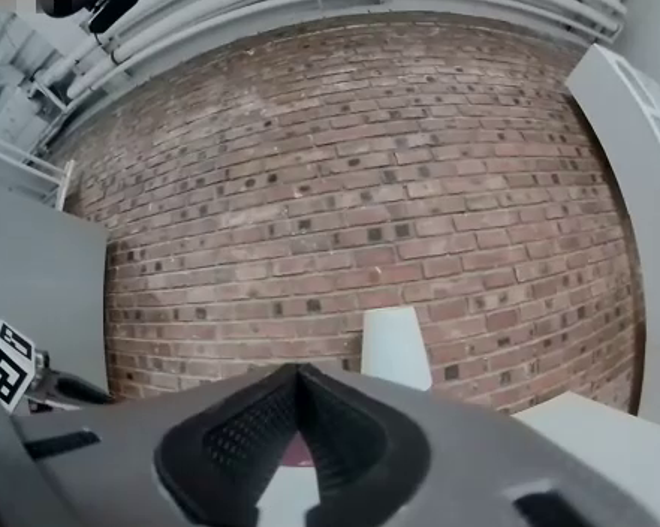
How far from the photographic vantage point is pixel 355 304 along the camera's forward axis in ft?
2.000

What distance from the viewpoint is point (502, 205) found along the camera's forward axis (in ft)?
2.019

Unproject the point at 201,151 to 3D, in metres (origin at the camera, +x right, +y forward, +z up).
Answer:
(-0.488, 0.726, 0.433)

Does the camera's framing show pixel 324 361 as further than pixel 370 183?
No

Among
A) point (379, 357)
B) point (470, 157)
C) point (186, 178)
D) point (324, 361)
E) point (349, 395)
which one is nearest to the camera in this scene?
point (349, 395)

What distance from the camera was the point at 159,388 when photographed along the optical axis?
1.980 feet

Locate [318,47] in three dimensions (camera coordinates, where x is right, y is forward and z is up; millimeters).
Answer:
(-22, 768, 963)

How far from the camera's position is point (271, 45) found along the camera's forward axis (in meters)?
0.796

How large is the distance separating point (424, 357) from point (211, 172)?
0.848m

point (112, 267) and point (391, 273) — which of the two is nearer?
point (391, 273)

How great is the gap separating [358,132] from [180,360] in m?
0.959

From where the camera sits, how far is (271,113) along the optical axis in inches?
28.49

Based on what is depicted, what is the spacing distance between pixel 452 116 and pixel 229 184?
0.816 metres

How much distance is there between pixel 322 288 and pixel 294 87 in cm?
77.3

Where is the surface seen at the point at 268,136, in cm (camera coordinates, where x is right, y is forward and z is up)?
(-20.8, 70.8, 44.8)

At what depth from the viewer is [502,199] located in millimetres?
618

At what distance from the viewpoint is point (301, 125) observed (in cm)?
70.4

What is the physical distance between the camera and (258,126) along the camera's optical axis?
719mm

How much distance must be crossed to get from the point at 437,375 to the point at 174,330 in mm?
816

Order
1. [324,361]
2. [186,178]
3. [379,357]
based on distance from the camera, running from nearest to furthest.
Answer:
[379,357], [324,361], [186,178]

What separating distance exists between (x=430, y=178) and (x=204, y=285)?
2.548 ft

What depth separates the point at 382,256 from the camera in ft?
2.044
